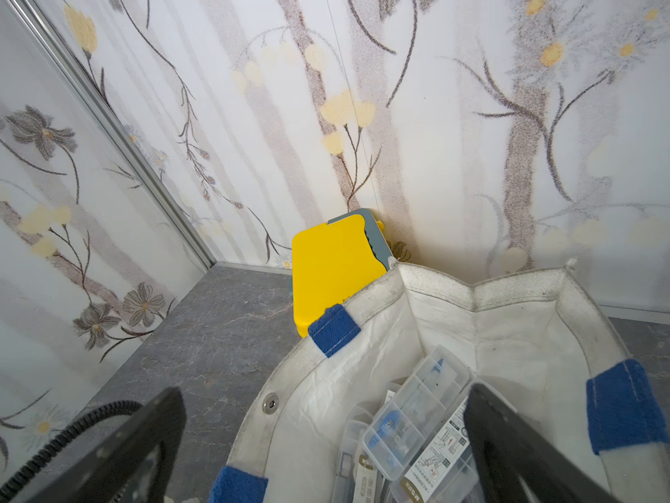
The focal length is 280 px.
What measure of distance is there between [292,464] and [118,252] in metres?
0.710

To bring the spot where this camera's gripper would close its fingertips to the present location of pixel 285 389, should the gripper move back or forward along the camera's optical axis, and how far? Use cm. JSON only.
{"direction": "forward", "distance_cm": 14.6}

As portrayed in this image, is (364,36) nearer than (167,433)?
No

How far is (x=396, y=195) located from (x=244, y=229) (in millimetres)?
418

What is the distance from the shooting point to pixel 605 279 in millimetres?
438

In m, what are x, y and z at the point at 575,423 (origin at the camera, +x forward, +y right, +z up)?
(0.186, 0.148, -0.099)

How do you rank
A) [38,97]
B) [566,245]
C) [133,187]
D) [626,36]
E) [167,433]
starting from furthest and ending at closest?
1. [133,187]
2. [38,97]
3. [566,245]
4. [626,36]
5. [167,433]

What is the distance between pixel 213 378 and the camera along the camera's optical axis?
55.2cm

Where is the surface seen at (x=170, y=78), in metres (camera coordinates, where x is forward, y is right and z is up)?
(0.519, -0.318, 0.312)

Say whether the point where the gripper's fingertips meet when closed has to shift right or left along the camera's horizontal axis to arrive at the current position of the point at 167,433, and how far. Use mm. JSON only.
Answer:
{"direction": "left", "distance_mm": 48}

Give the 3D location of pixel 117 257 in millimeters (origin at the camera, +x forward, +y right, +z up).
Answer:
(688, -555, -14)

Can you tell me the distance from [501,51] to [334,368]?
1.210 ft

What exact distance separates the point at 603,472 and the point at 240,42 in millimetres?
571

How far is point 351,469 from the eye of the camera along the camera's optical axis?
27.1 centimetres

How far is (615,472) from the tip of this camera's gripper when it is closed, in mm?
165

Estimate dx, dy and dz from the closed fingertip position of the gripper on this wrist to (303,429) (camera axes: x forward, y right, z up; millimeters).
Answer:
(159, -23, -100)

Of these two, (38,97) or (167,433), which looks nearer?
(167,433)

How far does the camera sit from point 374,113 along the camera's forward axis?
1.380ft

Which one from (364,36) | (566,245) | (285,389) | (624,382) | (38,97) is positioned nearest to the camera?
(624,382)

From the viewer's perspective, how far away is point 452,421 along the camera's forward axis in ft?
0.894

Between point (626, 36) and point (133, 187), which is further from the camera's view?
point (133, 187)

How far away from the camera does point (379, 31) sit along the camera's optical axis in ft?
1.167

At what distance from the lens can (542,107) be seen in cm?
34.4

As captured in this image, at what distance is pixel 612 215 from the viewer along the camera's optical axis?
0.386 m

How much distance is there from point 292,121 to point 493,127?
304mm

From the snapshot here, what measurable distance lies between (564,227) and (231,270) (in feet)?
2.454

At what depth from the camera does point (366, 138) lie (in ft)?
1.479
